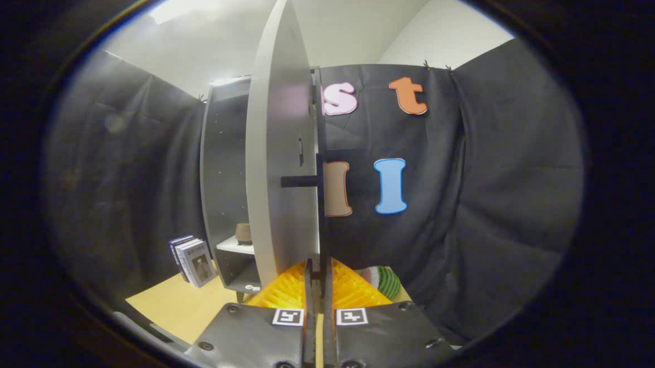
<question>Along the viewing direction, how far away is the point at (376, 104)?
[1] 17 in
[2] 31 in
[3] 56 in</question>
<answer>[2] 31 in</answer>
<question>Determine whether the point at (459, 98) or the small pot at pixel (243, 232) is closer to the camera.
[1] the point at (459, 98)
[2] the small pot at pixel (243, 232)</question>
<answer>[2] the small pot at pixel (243, 232)</answer>
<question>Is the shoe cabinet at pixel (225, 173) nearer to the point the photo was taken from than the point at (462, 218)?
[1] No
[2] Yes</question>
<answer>[2] Yes</answer>
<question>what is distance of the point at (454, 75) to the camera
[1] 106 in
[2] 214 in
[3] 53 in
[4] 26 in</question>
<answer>[4] 26 in</answer>
